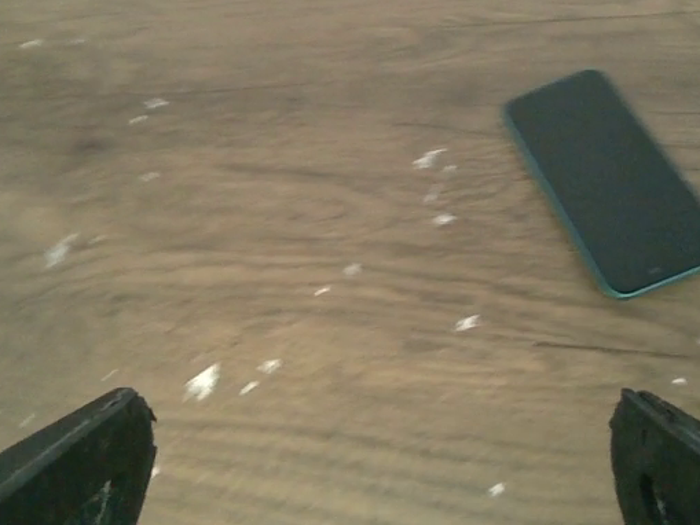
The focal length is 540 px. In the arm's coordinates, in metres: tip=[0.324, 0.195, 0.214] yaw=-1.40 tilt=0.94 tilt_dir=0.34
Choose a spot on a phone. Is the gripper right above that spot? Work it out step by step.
Phone: at (640, 224)
Where the gripper would land: (470, 480)
Gap right in the picture ≈ 0.103 m
Gap up in the picture ≈ 0.126 m
Picture right, in the arm's axes = (cos(yaw), sin(yaw)) = (cos(-1.40), sin(-1.40)) = (0.170, -0.985)
Picture up, in the arm's axes = (-sin(yaw), cos(yaw)) = (0.985, 0.170)
Move = gap right × picture right + gap up × picture up = 0.103 × (0.170, -0.985) + 0.126 × (0.985, 0.170) = (0.142, -0.080) m
New position = tip + move = (0.324, 0.195) + (0.142, -0.080) = (0.466, 0.115) m
Length of the move = √(0.142² + (-0.080)²) = 0.163 m
Lined up (within 0.02 m)? 0.163 ≥ 0.02, so no
